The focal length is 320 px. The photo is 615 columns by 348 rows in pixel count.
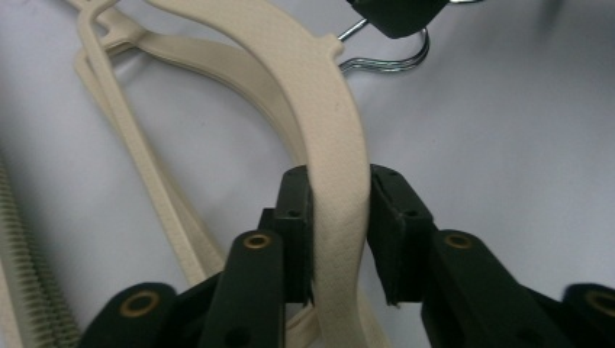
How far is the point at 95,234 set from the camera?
0.379 ft

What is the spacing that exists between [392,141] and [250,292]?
0.333 ft

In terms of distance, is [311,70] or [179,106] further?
[179,106]

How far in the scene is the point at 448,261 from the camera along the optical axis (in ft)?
0.199

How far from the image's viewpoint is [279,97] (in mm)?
128

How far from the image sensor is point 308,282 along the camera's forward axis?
0.248 feet

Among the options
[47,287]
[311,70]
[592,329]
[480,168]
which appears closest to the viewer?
[592,329]

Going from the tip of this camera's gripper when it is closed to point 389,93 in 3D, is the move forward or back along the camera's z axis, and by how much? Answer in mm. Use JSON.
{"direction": "forward", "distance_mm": 34}

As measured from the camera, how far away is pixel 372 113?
0.466ft

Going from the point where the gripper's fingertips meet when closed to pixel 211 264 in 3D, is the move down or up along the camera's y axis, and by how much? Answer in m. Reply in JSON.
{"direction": "down", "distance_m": 0.021}

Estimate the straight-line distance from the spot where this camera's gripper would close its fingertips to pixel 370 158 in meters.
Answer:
0.029

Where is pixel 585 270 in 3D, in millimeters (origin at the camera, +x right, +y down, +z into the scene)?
(106, 37, 119)

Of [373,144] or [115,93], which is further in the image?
[373,144]

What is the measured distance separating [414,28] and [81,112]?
13.7cm

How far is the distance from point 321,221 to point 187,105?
9.0cm

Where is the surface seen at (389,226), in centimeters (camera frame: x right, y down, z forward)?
(2.0, 1.3, 7.6)

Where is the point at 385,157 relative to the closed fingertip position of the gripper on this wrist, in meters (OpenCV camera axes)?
(0.023, -0.013, 0.021)

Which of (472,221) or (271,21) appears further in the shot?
(472,221)

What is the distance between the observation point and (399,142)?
137 millimetres

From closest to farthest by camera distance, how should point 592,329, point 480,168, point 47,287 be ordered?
1. point 592,329
2. point 47,287
3. point 480,168

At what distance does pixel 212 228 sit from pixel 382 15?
3.63 inches

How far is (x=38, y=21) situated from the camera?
0.154 m

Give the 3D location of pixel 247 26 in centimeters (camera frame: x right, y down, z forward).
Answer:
(-1.7, -4.1, 8.8)

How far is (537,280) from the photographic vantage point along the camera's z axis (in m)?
0.116

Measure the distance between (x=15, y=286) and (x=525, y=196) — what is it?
180mm

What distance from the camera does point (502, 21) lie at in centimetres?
16.9

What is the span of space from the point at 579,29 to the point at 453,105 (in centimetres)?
9.4
